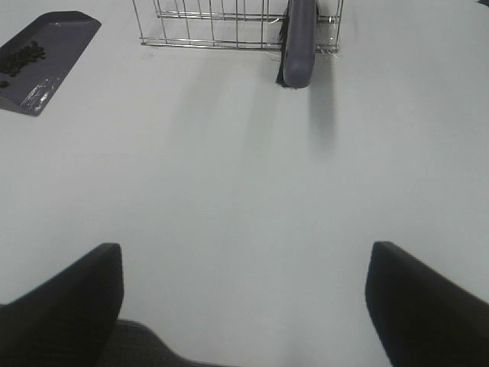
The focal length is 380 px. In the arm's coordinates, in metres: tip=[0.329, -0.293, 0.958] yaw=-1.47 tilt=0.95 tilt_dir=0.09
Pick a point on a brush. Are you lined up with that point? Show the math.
Brush: pixel (298, 46)
Going straight down, the gripper lands at: (234, 366)
Error right in the picture: about 0.056 m
Error up in the picture: about 0.250 m
Picture right, in the arm's axes = (cos(yaw), sin(yaw)) = (cos(-1.47), sin(-1.47)) = (0.101, -0.995)
Picture up, in the arm's axes = (-sin(yaw), cos(yaw)) = (0.995, 0.101)
Move = error right * picture right + error up * picture up = 0.056 * (0.101, -0.995) + 0.250 * (0.995, 0.101) = (0.254, -0.030) m
Target = tip + move = (0.329, -0.293) + (0.254, -0.030) = (0.583, -0.323) m
Distance to move = sqrt(0.254^2 + (-0.030)^2) = 0.256 m
Lined up (within 0.02 m)? 0.256 >= 0.02, so no
